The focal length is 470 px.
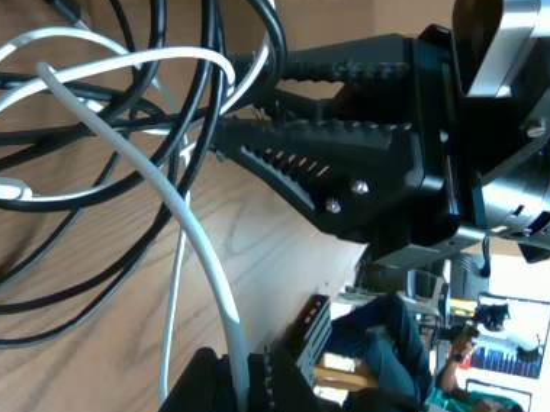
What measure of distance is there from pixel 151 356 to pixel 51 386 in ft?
0.30

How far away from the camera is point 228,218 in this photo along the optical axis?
42.8 centimetres

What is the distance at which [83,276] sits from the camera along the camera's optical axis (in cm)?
27.2

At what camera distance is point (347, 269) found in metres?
0.85

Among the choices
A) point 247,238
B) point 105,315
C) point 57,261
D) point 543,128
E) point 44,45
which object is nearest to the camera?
point 543,128

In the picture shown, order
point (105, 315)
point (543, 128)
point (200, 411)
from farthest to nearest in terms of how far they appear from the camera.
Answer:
point (105, 315), point (543, 128), point (200, 411)

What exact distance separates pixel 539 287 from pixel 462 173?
303.7 centimetres

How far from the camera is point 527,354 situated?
108.11 inches

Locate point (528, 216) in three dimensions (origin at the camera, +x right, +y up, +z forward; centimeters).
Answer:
(11.1, -0.5, 21.5)

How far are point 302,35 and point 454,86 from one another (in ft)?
1.27

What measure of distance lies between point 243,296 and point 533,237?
29.7 cm

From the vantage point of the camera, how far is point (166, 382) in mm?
346

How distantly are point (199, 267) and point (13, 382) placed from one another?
0.18 meters

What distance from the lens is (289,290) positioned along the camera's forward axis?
587mm

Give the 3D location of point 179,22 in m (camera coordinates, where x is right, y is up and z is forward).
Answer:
(-0.070, 0.133, 0.336)

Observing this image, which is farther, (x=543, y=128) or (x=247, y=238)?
(x=247, y=238)

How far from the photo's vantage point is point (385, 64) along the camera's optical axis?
0.634 ft

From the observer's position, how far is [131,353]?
317mm

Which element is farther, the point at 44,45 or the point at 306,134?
the point at 44,45

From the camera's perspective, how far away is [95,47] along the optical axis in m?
0.26

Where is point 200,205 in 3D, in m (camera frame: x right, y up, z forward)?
(-0.061, 0.001, 0.384)

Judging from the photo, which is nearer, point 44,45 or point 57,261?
point 44,45

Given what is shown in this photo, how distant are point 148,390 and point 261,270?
19.7cm
